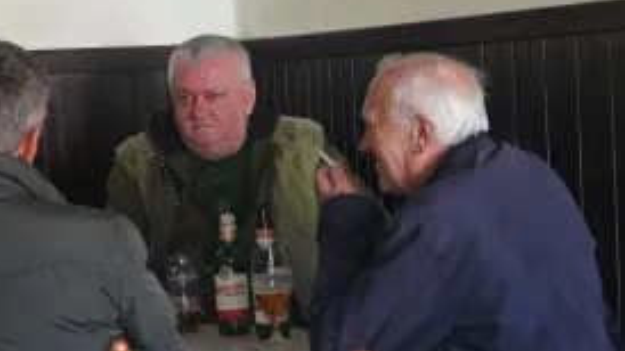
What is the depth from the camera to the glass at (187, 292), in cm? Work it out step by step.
Opposite edges: (179, 252), (189, 331)
Real size across the view ≈ 15.7 cm
Size in pixels = √((189 - 179)² + (331 - 252)²) = 80 px
Focal length ≈ 1430 px
Depth = focal length × real size / size in pixels = 1430 × 15.7 / 80 = 280.6 cm
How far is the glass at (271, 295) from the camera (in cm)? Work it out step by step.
Opposite edges: (269, 237), (274, 338)
Real size across the view ≈ 18.9 cm
Size in pixels = √((274 - 269)² + (338 - 237)²) = 101 px
Depth = focal length × real size / size in pixels = 1430 × 18.9 / 101 = 267.6 cm
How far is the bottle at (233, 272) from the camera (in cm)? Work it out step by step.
Opposite edges: (227, 210), (233, 334)
Real size across the view ≈ 24.5 cm
Size in pixels = √((233 - 227)² + (334 - 210)²) = 124 px
Depth = focal length × real size / size in pixels = 1430 × 24.5 / 124 = 282.5 cm
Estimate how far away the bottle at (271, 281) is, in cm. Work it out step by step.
Opposite edges: (265, 206), (265, 341)
Real size across the view ≈ 26.1 cm
Size in pixels = 341 - 206 = 135 px
Depth = focal length × real size / size in pixels = 1430 × 26.1 / 135 = 276.5 cm
